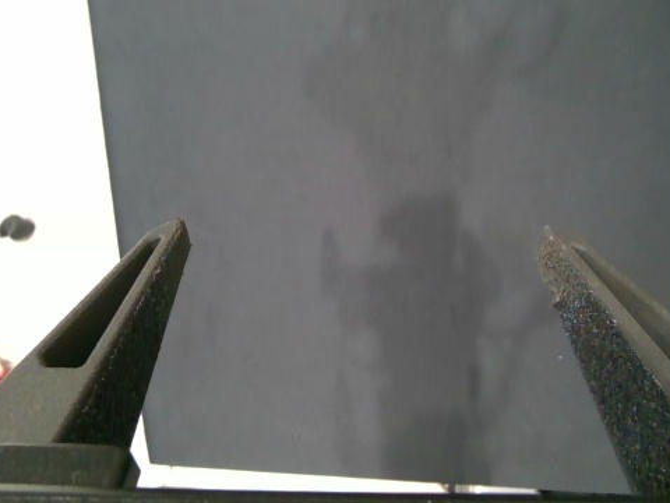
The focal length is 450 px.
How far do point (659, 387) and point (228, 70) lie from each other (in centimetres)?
34.5

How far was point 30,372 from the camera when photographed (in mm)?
73

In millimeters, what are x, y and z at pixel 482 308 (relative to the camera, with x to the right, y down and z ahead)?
(110, 42, 340)

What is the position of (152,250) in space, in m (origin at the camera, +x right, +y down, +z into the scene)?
(-0.044, 0.000, 0.107)

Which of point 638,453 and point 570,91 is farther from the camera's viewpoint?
point 570,91

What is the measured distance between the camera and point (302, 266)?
0.361m

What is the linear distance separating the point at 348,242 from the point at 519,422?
190mm

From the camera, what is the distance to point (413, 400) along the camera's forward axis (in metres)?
0.360

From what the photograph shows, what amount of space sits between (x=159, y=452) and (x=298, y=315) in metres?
0.189

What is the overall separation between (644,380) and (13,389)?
10.7 centimetres

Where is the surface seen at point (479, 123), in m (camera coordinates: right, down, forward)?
(0.102, -0.091, 0.323)

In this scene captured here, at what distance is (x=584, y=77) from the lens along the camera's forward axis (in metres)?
0.308

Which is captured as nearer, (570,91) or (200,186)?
(570,91)

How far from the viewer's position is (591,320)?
100 millimetres

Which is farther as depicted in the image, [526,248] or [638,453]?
[526,248]

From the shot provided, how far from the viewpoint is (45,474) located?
58 mm

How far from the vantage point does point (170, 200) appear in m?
0.371

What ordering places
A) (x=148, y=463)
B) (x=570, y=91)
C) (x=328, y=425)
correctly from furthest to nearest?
(x=148, y=463) > (x=328, y=425) > (x=570, y=91)

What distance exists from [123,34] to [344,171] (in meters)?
0.211

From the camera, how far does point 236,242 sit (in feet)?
1.204

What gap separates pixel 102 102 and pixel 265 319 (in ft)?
0.738

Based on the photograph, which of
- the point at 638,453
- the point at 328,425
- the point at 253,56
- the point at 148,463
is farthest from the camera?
the point at 148,463

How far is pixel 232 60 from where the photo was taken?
34.6cm
